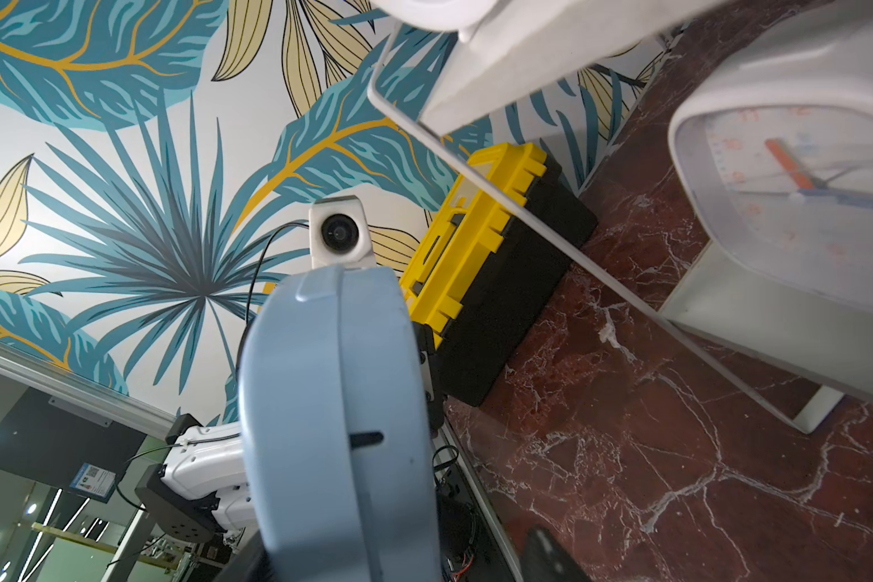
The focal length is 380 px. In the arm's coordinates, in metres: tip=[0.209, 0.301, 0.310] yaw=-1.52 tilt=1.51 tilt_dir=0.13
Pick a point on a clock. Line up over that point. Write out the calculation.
Clock: pixel (334, 436)
Spot straight below the gripper: (400, 545)
Offset right in the image ≈ 0.022 m, ignoring height (the point only appears left of the landing spot because of the viewpoint)
Offset up in the image ≈ 0.000 m
Image right, in the arm's axes = (cos(yaw), sin(yaw)) = (cos(-1.52), sin(-1.52)) = (0.051, -0.999)
Image up, in the arm's axes = (-sin(yaw), cos(yaw)) = (0.999, 0.051)
Move = offset right × image right + offset up × image up = 0.022 × (0.051, -0.999) + 0.000 × (0.999, 0.051) = (0.001, -0.022) m
Target = tip + move = (0.209, 0.301) + (0.001, -0.022) = (0.210, 0.279) m
Distance to move = √(0.001² + (-0.022)²) = 0.022 m
Lined up before the move (within 0.02 m)? 0.022 ≥ 0.02, so no
